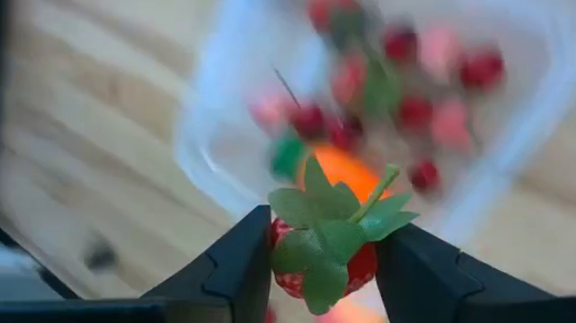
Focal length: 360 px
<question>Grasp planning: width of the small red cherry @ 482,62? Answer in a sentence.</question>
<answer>The estimated width of the small red cherry @ 482,62 is 0.024 m.</answer>
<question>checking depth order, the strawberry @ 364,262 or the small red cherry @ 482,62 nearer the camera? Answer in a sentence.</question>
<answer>Of the two, the strawberry @ 364,262 and the small red cherry @ 482,62, the one nearest the camera is the strawberry.</answer>
